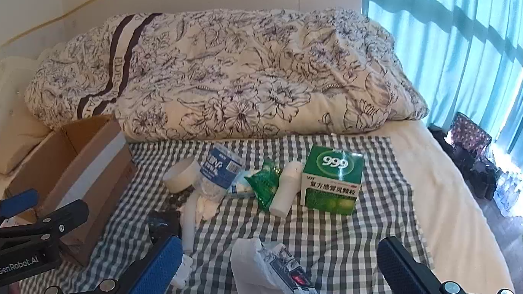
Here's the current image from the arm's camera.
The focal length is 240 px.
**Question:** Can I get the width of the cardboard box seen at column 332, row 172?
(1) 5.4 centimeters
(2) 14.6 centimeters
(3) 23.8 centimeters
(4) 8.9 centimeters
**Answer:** 4

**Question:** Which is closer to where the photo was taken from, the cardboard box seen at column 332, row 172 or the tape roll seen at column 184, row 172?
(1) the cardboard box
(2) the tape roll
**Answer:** 1

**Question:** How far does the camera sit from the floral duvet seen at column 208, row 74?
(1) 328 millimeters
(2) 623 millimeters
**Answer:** 2

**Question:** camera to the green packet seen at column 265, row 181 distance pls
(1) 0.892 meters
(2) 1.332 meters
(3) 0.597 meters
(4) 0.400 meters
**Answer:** 4

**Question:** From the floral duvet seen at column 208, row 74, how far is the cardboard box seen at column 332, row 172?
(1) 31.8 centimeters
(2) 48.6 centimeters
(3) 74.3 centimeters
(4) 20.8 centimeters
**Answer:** 2

